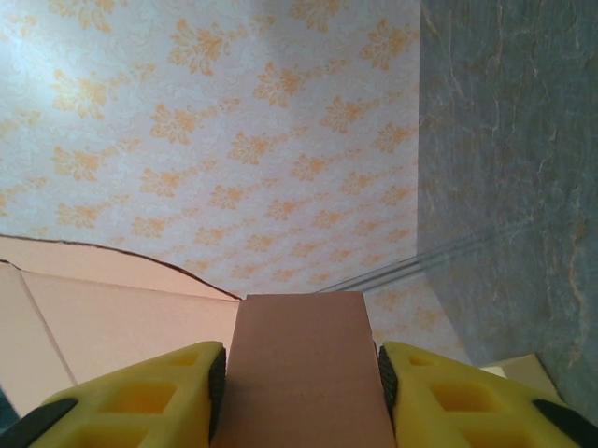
Operator: From the camera, how far is pixel 266,134?
A. 0.189 meters
B. 0.451 meters
C. 0.292 meters
D. 0.695 meters
Robot: B
Operator: I'd like the distance from the camera to pixel 558,243.
A. 0.412 meters
B. 0.280 meters
C. 0.190 meters
Robot: B
Operator: please estimate depth for pixel 347,211
A. 0.918 meters
B. 0.297 meters
C. 0.432 meters
D. 0.630 meters
Robot: D
Operator: Depth reading at pixel 441,166?
A. 1.007 meters
B. 0.211 meters
C. 2.198 meters
D. 0.461 meters
Robot: D
Operator: how far away is pixel 19,82 from the camera in this shot
A. 0.151 meters
B. 0.329 meters
Robot: B
